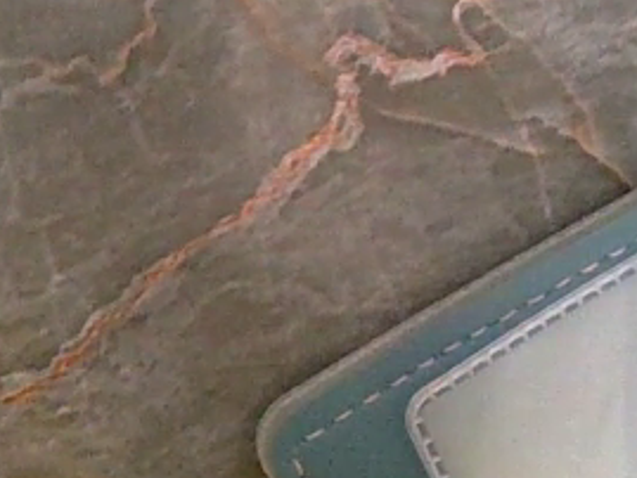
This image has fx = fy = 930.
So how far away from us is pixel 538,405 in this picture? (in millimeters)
About 91 millimeters from the camera.

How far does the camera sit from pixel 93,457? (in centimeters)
8.3 centimeters, roughly.

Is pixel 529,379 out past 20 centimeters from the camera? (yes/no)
No

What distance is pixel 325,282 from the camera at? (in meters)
The camera is 0.086 meters from pixel 325,282.

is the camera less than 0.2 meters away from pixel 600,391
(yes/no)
Yes

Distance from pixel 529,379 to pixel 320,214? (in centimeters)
I get 2.6 centimeters.

